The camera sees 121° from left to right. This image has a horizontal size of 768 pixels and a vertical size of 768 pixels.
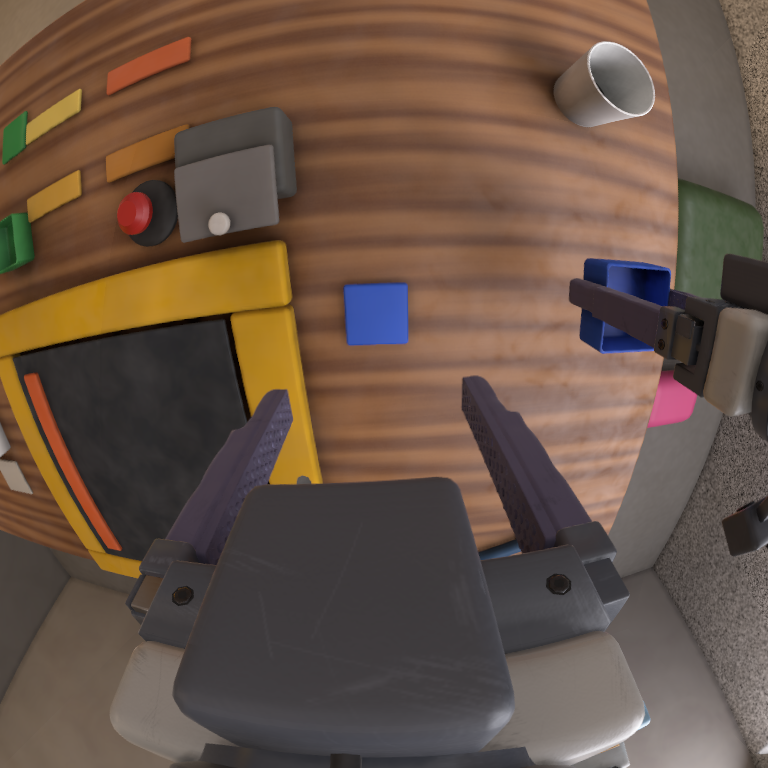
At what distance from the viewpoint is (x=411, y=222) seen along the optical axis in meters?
0.277

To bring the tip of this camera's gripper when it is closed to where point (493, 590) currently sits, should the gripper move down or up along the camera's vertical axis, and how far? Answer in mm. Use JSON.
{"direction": "down", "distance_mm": 28}

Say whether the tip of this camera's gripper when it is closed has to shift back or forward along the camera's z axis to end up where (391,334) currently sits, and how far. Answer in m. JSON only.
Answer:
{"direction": "forward", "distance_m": 0.141}

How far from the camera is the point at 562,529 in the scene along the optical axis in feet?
0.238

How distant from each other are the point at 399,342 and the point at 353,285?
63mm

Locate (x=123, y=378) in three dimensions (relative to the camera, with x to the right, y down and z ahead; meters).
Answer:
(-0.265, -0.006, 0.303)

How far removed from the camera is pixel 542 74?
0.216 m

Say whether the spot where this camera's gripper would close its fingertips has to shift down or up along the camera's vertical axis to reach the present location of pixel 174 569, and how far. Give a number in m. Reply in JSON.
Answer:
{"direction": "down", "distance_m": 0.030}

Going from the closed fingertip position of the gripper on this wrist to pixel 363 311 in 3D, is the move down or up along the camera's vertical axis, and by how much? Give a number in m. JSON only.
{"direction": "up", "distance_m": 0.068}

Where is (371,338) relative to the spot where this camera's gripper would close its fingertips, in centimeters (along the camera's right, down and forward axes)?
(-0.7, -4.6, 14.3)

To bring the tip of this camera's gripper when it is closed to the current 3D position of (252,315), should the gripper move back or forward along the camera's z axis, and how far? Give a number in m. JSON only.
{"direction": "forward", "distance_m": 0.116}

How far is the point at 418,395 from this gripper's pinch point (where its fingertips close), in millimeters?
176

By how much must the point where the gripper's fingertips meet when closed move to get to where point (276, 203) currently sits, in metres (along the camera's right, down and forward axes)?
(-0.070, -0.132, 0.053)

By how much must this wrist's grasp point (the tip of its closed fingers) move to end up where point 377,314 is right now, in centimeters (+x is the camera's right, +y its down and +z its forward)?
(-0.2, -6.6, 13.4)

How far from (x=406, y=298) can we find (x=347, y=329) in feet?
0.187

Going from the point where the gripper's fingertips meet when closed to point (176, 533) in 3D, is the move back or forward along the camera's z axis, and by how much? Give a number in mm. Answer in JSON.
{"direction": "back", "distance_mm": 89}

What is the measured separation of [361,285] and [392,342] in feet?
0.185

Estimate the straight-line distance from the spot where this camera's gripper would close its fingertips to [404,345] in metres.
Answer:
0.159

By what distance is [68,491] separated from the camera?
0.372m

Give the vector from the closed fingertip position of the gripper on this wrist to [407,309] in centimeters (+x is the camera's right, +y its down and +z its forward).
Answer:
(2.4, -7.0, 13.4)
